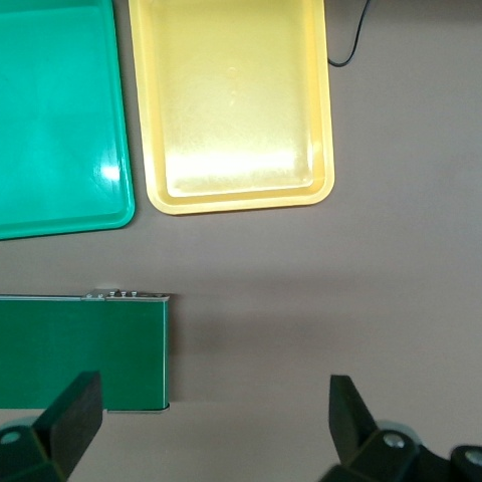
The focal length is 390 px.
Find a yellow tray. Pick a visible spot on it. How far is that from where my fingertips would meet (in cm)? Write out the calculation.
Where the fingertips would meet: pixel (218, 384), depth ≈ 16.4 cm
Yellow tray: pixel (234, 75), depth ≈ 55.8 cm
Ahead = object depth - fingertip depth = 55.8 - 16.4 = 39.4 cm
Right of the fingertips ≈ -0.4 cm
Down from the fingertips ≈ -30.0 cm
Distance = √(ahead² + right² + down²) = √(39.4² + (-0.4)² + (-30.0)²) = 49.5 cm
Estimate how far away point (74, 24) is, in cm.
54.8
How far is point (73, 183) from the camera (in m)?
0.565
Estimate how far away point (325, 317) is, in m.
0.589
